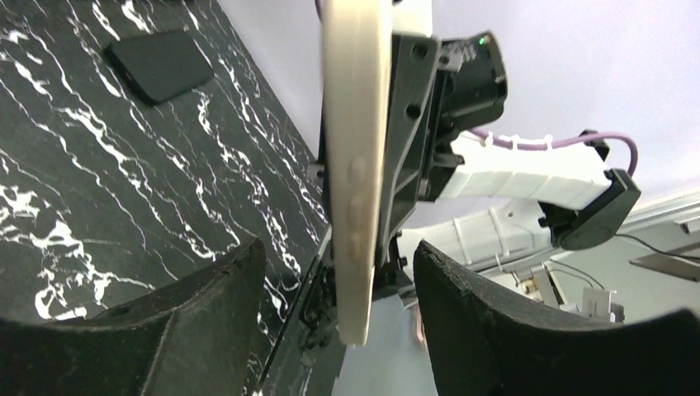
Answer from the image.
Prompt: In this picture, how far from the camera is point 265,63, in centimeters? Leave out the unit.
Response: 69.7

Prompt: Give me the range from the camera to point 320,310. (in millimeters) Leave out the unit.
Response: 538

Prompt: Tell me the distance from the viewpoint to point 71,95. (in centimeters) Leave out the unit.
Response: 32.5

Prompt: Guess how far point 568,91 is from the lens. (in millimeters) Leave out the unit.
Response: 637

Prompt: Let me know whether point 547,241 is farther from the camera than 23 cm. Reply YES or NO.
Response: YES.

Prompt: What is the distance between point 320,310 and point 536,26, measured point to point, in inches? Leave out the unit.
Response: 23.1

